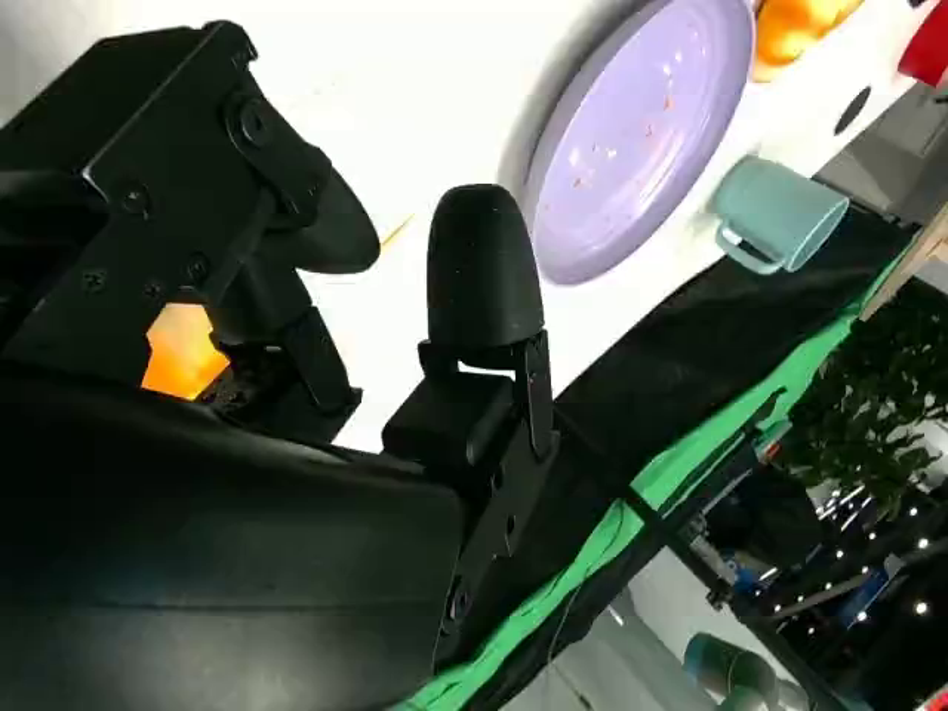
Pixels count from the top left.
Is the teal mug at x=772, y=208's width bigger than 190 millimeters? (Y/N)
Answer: N
